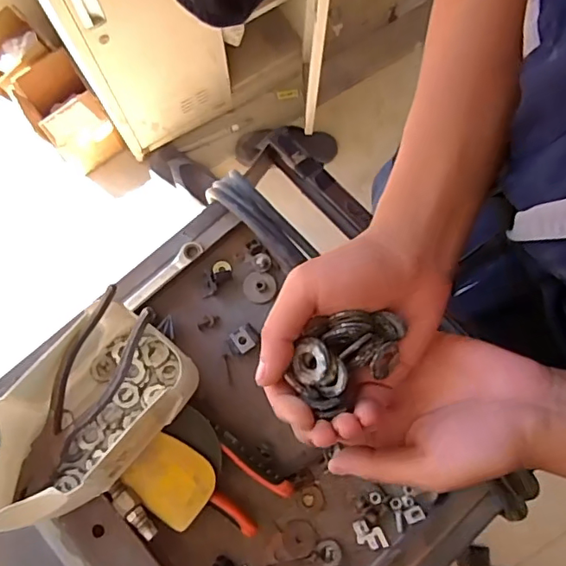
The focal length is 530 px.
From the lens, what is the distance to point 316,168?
50.3 centimetres

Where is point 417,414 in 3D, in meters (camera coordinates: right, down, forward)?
(0.081, 0.079, 0.323)

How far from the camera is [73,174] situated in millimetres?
1501

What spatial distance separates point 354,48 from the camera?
1612 millimetres

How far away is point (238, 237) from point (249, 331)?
3.58 inches

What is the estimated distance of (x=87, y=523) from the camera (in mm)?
425

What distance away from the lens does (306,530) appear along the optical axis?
17.86 inches

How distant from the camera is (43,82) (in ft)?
4.510

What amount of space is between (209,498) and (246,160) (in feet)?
3.881

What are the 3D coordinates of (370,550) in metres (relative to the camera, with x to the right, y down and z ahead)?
(0.073, 0.226, 0.449)

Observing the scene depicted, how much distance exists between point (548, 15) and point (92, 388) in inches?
16.06

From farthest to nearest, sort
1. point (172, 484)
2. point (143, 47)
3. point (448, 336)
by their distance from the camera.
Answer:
point (143, 47)
point (172, 484)
point (448, 336)

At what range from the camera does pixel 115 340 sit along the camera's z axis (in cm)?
46.0

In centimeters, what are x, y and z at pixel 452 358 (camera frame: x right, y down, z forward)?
(10.3, 4.6, 32.9)

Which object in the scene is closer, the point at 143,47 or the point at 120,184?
the point at 143,47

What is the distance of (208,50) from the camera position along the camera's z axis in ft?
4.231

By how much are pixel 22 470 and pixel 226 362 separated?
18.6 cm

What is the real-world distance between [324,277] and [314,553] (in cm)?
27.8

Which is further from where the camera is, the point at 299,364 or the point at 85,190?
the point at 85,190

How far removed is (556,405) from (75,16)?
1033mm

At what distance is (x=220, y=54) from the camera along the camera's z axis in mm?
1333

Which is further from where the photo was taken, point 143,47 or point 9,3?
point 9,3

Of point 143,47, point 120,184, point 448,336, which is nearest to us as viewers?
point 448,336
